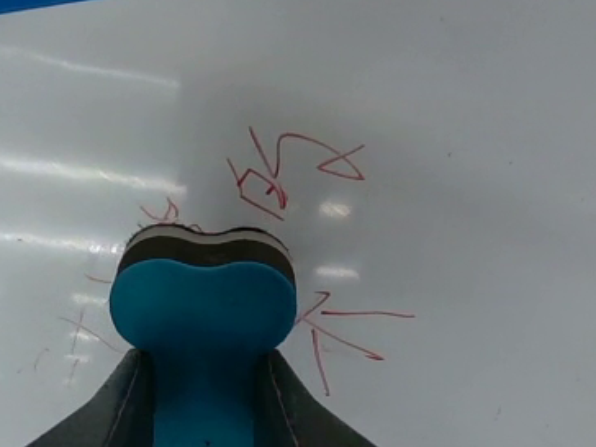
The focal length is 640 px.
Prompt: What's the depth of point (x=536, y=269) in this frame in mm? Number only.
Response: 225

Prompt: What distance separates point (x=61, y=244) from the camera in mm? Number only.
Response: 208

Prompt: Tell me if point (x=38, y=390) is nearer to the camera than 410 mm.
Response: Yes.

